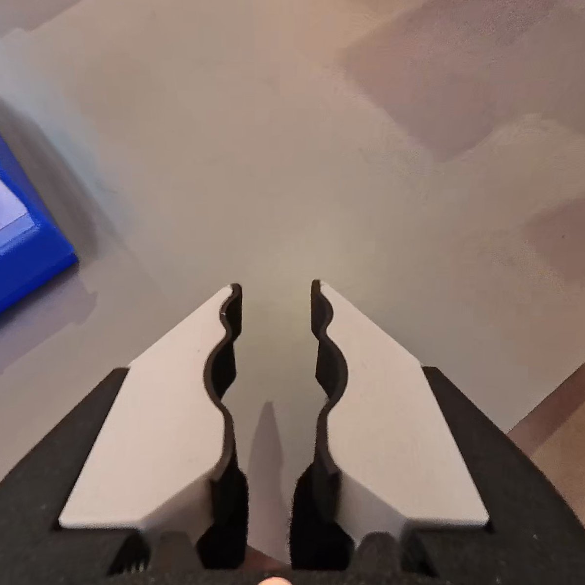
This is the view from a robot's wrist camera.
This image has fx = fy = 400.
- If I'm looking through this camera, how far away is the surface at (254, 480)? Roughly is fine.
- 18 centimetres from the camera.
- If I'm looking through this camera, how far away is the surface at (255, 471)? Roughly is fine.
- 18 centimetres from the camera.
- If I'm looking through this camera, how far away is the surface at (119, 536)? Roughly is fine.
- 6 centimetres from the camera.
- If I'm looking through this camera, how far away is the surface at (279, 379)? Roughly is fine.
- 20 centimetres from the camera.
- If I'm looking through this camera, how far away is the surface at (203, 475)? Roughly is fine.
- 7 centimetres from the camera.
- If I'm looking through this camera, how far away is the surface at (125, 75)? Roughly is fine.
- 33 centimetres from the camera.
